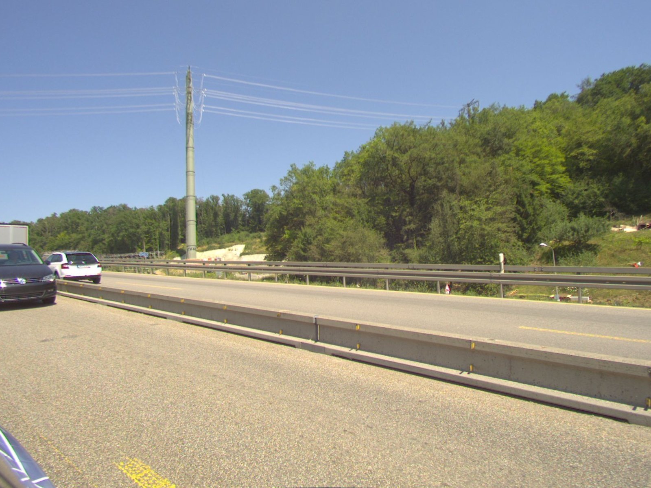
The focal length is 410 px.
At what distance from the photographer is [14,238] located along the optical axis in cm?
3651

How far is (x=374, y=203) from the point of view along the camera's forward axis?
7206 cm

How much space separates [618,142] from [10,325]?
69.8 metres

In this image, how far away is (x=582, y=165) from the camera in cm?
6112

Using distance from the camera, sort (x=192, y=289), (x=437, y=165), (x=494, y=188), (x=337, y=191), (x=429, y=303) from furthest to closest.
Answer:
(x=337, y=191)
(x=437, y=165)
(x=494, y=188)
(x=192, y=289)
(x=429, y=303)

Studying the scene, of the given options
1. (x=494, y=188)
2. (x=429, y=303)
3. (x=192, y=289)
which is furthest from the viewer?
(x=494, y=188)

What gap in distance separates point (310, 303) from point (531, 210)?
4773cm

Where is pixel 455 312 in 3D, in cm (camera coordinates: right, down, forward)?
(288, 148, 894)

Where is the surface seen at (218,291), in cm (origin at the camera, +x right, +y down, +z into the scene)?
(-391, 168, 1488)

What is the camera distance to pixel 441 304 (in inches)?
404

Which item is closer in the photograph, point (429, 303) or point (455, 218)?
point (429, 303)

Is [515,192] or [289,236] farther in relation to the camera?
[289,236]

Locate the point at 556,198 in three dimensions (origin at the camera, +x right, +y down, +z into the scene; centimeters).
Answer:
(3658, -699, 6382)

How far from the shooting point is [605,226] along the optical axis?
47.4 meters

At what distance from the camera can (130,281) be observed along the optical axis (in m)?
20.9

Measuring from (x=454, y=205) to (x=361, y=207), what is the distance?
20044mm

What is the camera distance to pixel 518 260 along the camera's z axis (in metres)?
48.1

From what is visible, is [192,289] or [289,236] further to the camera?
[289,236]

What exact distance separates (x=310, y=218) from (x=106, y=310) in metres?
60.7

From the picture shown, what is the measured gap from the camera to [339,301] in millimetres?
11222

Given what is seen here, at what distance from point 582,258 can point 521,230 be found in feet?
27.8

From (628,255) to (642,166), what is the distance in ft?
66.1

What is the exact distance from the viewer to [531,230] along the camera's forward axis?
50.6 m
